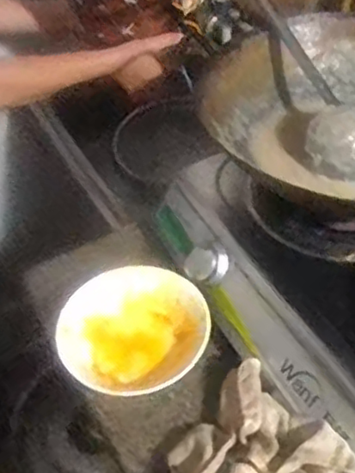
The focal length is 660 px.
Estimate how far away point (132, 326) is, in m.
0.752
